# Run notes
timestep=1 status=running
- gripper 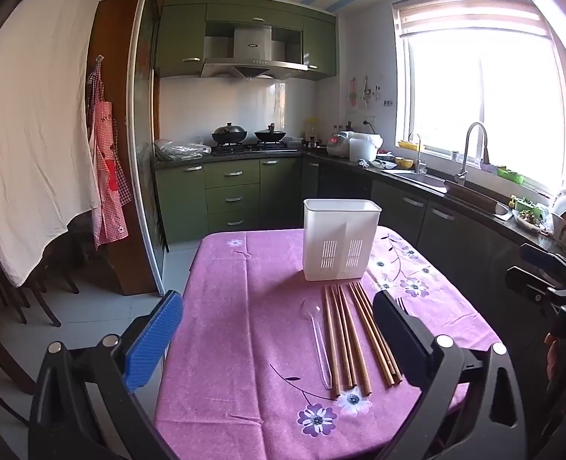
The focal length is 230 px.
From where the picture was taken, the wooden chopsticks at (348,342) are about 32 centimetres away.
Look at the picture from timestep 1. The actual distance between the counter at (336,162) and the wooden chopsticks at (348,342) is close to 143 centimetres.
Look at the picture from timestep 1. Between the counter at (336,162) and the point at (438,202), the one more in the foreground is the point at (438,202).
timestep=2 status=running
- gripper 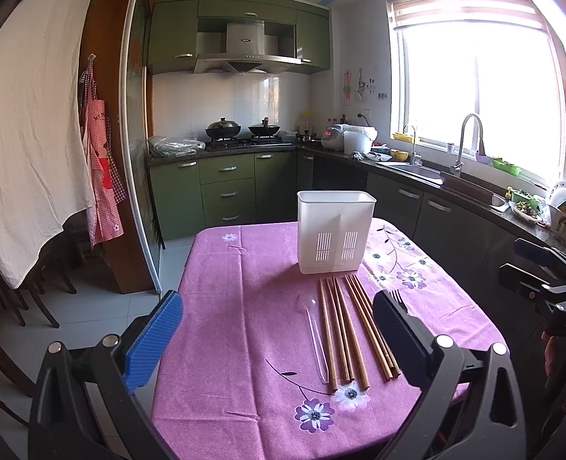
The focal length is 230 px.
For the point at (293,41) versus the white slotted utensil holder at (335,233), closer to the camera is the white slotted utensil holder at (335,233).
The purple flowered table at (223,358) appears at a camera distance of 28 centimetres.
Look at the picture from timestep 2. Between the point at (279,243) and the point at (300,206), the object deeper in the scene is the point at (279,243).
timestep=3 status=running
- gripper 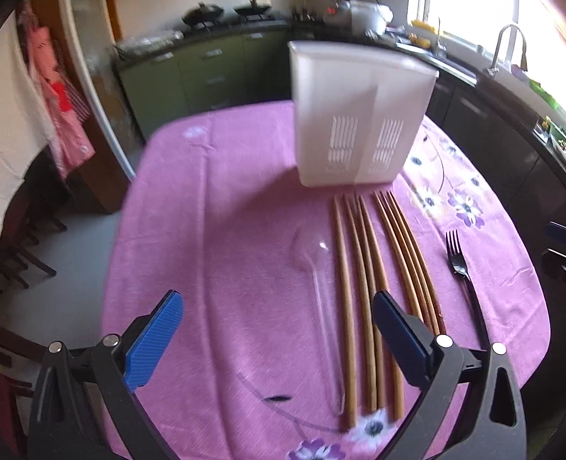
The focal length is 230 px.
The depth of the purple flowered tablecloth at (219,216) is 25 centimetres.
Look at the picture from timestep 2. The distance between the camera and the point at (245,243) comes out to 58 centimetres.
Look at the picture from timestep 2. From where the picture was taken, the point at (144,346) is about 7 centimetres away.
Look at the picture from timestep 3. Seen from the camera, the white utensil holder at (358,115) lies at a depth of 19 centimetres.
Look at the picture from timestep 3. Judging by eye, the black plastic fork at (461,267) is 20 centimetres from the camera.
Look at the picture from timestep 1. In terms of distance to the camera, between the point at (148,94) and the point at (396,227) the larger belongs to the point at (148,94).
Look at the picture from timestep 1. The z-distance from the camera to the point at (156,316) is 8 centimetres.
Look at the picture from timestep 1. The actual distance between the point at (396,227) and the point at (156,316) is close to 127 centimetres.
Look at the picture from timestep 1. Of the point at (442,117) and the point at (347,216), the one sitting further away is the point at (442,117).
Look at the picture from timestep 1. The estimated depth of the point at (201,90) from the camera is 186 centimetres.
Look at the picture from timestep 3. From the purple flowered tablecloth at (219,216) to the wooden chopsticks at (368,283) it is 17 centimetres.
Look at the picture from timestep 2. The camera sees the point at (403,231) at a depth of 110 centimetres.
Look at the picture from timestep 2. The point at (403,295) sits 40 centimetres from the camera.
